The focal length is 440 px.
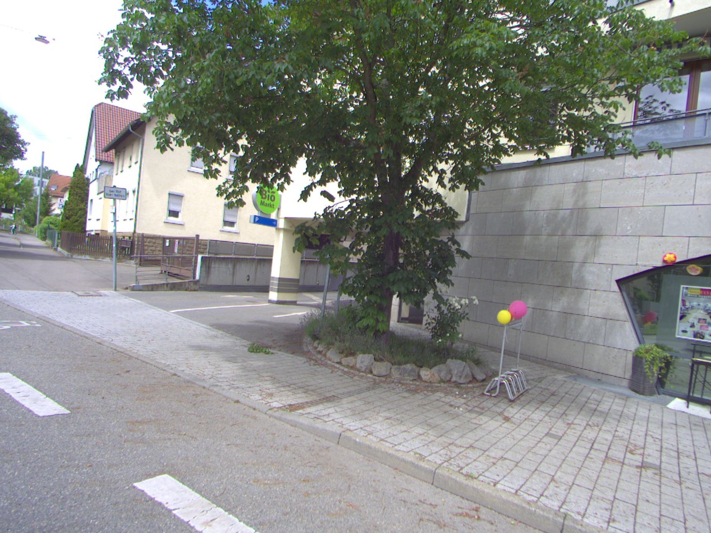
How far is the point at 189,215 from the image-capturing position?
86.2 ft

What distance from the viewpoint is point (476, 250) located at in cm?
1075

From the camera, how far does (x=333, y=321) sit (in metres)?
8.61

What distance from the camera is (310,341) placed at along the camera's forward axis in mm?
8953

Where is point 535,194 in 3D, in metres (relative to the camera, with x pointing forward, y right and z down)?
(9.54, 3.95, -1.51)

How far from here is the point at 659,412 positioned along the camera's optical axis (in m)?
6.36

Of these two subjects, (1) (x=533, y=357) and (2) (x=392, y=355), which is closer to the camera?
(2) (x=392, y=355)

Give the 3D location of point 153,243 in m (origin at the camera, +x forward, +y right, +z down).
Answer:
(25.12, -11.36, -1.26)

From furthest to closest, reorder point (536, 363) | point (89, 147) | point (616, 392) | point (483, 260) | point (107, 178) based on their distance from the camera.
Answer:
point (89, 147), point (107, 178), point (483, 260), point (536, 363), point (616, 392)

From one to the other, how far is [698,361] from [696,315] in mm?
794

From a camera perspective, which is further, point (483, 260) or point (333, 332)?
point (483, 260)

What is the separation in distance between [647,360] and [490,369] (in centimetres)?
262

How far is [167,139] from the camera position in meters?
5.59

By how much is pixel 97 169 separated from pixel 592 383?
42805mm

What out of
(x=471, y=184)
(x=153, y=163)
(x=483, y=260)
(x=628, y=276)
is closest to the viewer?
(x=471, y=184)

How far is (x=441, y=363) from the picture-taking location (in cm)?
727

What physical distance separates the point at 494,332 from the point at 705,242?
4332mm

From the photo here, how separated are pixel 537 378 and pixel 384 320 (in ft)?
9.84

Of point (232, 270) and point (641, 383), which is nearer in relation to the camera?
point (641, 383)

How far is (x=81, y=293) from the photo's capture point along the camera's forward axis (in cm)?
1178

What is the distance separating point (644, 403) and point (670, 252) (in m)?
2.61

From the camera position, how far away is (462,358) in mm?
7612

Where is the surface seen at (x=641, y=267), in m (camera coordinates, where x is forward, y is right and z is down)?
(7.80, 5.17, 0.02)
